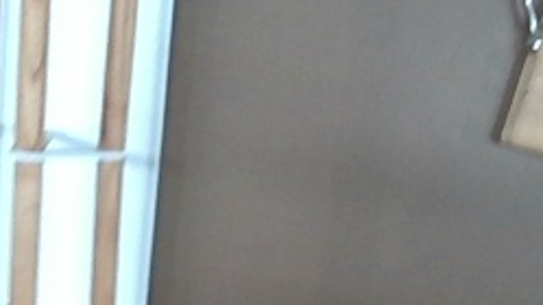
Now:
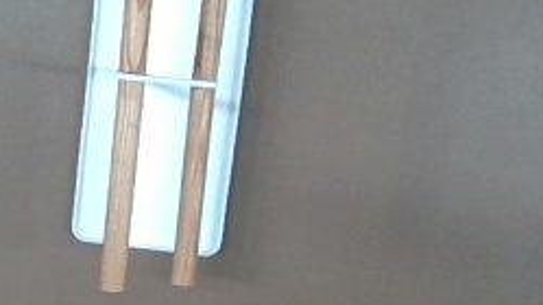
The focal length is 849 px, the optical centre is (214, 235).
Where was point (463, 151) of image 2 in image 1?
[397, 200]
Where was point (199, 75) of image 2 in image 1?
[106, 145]
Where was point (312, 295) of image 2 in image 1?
out of view
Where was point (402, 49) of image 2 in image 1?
[329, 96]
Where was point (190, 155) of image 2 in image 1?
[101, 228]
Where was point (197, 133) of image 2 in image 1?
[106, 209]
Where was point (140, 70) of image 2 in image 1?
[38, 147]
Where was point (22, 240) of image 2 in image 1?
out of view
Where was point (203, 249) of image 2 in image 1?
out of view
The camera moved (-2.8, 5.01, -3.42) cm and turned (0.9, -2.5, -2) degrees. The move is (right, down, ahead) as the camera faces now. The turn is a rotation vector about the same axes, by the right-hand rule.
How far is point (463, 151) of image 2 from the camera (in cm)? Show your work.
In image 1: (397, 200)
Lens distortion: small
Corrected for the turn = (397, 200) rotated by (-0.9, 2.5, 2) degrees = (437, 220)
Shift in y = 220 - 151 = 69 px
Pixels from centre = 220 - 235 = -15 px
Depth = (focal length * move down - pixels from centre * move ahead) / shift = (849 * 5.01 - (-15) * (-3.42)) / 69 = (4253.49 - 51.3) / 69 = 4202.19 / 69 = 60.9 cm
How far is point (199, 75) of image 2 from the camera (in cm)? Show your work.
In image 1: (106, 145)
Lens distortion: small
Corrected for the turn = (106, 145) rotated by (-0.9, 2.5, 2) degrees = (147, 156)
Shift in y = 156 - 75 = 81 px
Pixels from centre = 156 - 235 = -79 px
Depth = (focal length * move down - pixels from centre * move ahead) / shift = (849 * 5.01 - (-79) * (-3.42)) / 81 = (4253.49 - 270.18) / 81 = 3983.31 / 81 = 49.2 cm
